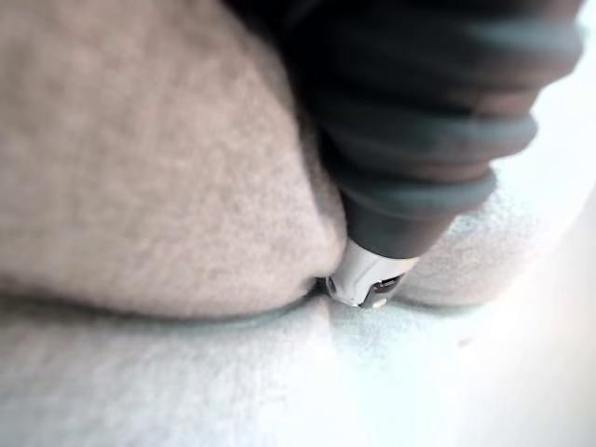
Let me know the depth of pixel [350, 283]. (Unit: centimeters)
8.3 cm.
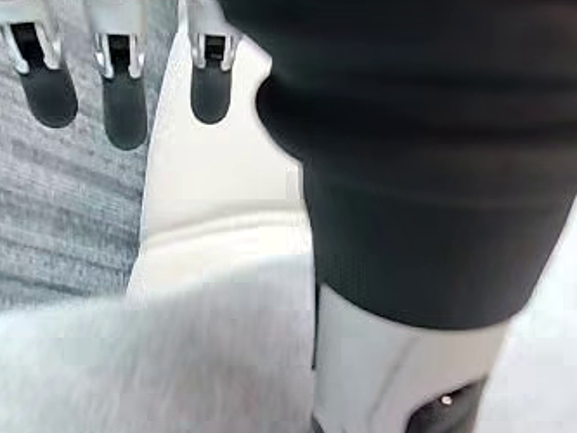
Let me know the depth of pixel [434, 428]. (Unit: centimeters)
7.8 cm.
